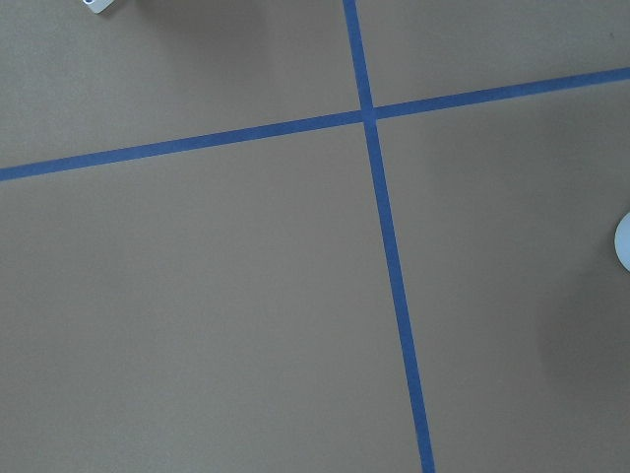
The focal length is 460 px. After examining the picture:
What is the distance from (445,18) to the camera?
371 millimetres

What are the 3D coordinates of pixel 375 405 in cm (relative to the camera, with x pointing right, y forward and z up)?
(4.8, 36.1, -13.2)

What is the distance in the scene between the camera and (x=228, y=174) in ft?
1.211

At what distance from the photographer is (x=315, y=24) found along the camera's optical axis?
372mm

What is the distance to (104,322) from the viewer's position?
367mm

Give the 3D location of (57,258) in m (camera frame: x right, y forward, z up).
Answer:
(-0.208, 0.369, -0.016)

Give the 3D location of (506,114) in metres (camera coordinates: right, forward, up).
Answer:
(0.154, 0.367, 0.099)

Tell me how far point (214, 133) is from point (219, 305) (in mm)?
139

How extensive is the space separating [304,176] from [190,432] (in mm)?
223

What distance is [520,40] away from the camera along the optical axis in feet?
1.211

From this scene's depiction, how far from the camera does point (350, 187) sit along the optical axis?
367mm

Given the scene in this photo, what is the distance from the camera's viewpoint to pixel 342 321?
36.4 centimetres

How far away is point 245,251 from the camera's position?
36.7 centimetres

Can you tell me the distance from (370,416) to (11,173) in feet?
1.148

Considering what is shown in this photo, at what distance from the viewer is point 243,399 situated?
1.192 ft

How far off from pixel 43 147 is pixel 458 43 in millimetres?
347

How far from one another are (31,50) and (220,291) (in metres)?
0.253

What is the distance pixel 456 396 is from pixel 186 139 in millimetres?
298
